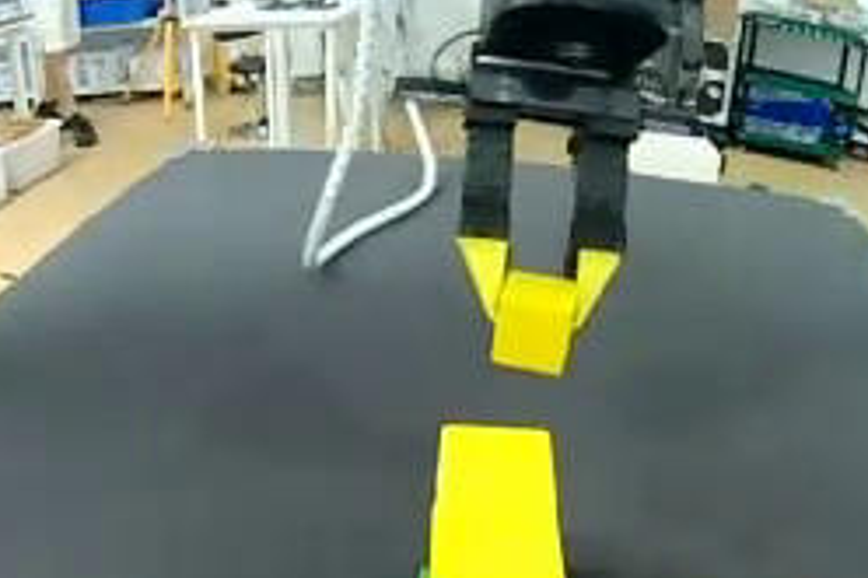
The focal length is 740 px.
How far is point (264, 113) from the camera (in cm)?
362.4
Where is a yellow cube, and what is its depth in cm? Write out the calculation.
Position in the image: (537, 310)
Opposite edges: (525, 370), (544, 274)
Size in pixels = √((544 - 525)² + (370 - 274)²) = 98 px
Actual size ≈ 4.2 cm
Distance = focal length · actual size / size in pixels = 740 · 4.2 / 98 = 31.7 cm
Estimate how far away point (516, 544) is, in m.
0.168
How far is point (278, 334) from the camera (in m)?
0.409
